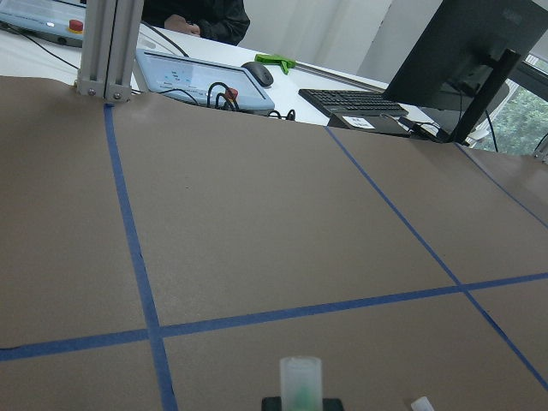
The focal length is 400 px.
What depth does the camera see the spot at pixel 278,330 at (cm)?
Approximately 35.8 centimeters
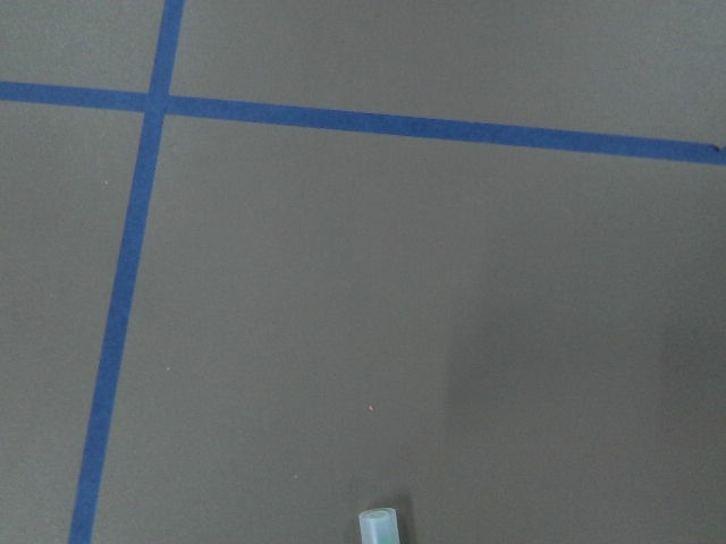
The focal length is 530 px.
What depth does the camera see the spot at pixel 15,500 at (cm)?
Approximately 24.1 centimeters
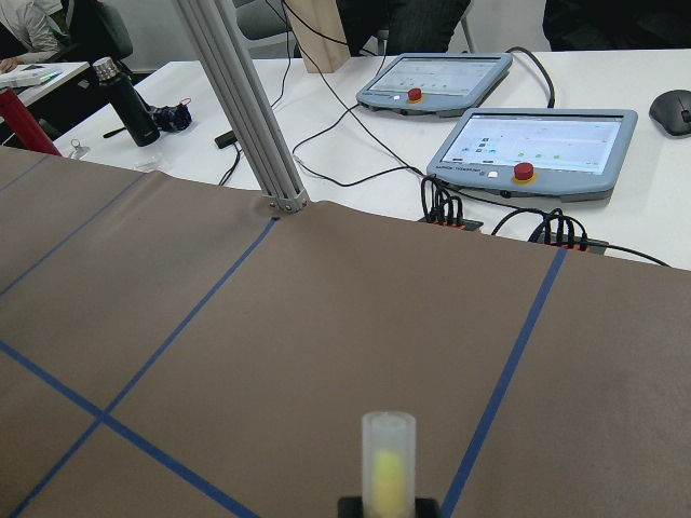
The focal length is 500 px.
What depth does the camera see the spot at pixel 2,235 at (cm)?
Approximately 98.5 centimeters
